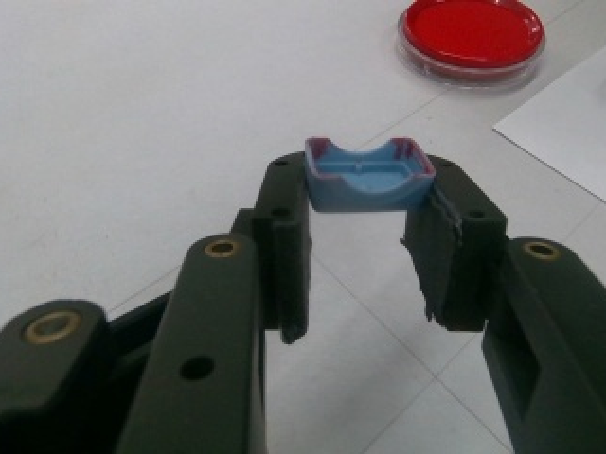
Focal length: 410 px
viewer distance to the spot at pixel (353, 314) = 0.144 m
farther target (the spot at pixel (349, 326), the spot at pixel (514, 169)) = the spot at pixel (514, 169)
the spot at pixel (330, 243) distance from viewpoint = 0.163 m
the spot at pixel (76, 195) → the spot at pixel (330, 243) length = 0.114 m
